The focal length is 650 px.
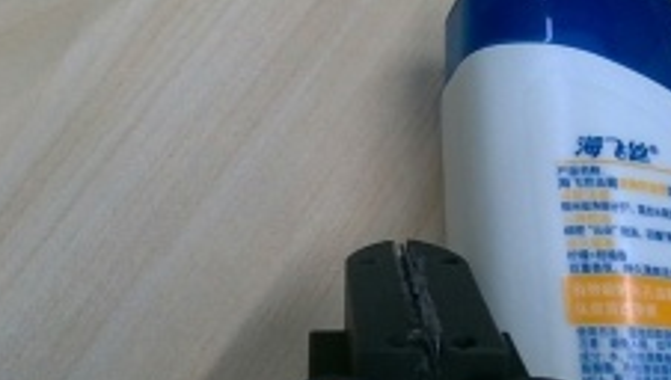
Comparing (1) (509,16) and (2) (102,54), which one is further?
(2) (102,54)

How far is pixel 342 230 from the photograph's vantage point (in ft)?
0.428

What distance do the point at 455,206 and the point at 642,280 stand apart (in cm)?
2.9

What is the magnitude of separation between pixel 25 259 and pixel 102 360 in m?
0.024

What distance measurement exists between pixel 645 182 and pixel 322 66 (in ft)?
0.245

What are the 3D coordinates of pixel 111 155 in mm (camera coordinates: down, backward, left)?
(-7, -131, 45)

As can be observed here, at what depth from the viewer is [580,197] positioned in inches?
3.84

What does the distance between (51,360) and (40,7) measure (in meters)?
0.078

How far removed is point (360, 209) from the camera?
0.133 metres

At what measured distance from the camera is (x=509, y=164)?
0.104 meters

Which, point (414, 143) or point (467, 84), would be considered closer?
point (467, 84)

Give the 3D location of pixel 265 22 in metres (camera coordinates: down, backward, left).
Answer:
(-0.038, -0.151, 0.016)

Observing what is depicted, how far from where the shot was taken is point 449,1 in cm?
16.1

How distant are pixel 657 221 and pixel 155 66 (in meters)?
0.103

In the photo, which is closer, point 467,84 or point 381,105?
point 467,84

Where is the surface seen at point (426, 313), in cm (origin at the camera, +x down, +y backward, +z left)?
(1.6, -8.1, -1.2)

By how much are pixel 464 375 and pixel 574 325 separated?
1.00 inches

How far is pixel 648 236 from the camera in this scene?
0.095 metres

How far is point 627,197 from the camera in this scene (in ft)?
0.320

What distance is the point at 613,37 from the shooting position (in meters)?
0.113

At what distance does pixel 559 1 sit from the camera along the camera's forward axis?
0.117 m
